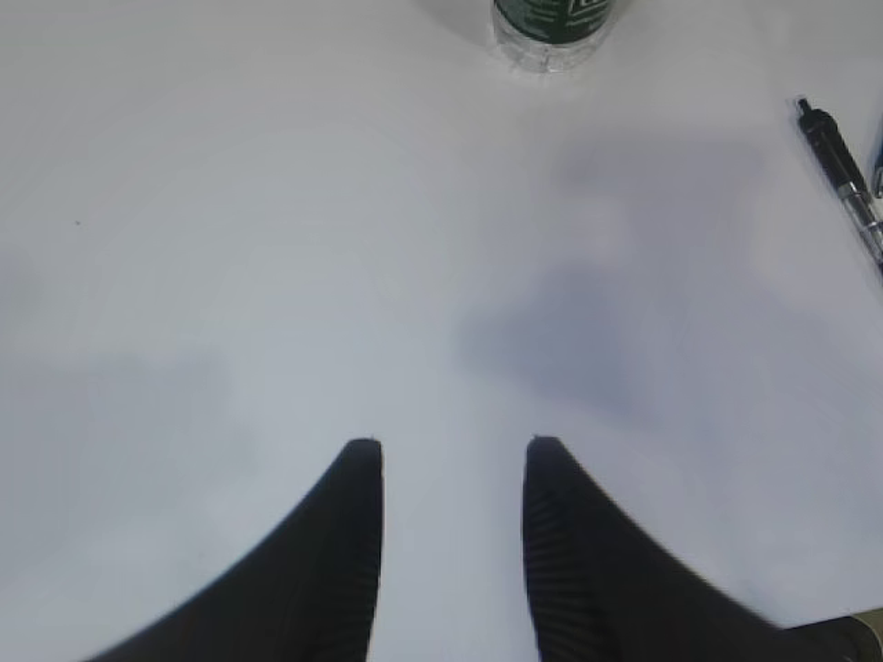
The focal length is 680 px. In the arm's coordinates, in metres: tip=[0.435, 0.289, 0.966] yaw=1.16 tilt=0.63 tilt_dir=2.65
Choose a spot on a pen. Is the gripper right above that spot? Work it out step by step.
Pen: pixel (843, 166)
Spot straight below the gripper: (424, 488)
Gap right in the image ~ 0.210 m
Gap up in the image ~ 0.160 m
Image right, in the arm's axes = (cos(yaw), sin(yaw)) = (cos(1.16), sin(1.16)) = (0.399, 0.917)
Image up, in the arm's axes = (-sin(yaw), cos(yaw)) = (-0.917, 0.399)
Move = gap right * image right + gap up * image up = 0.210 * (0.399, 0.917) + 0.160 * (-0.917, 0.399) = (-0.063, 0.256) m
Target = tip + move = (0.435, 0.289) + (-0.063, 0.256) = (0.372, 0.545) m
Distance to move = sqrt((-0.063)**2 + 0.256**2) = 0.264 m
Lined up (within 0.02 m)? 0.264 >= 0.02, so no
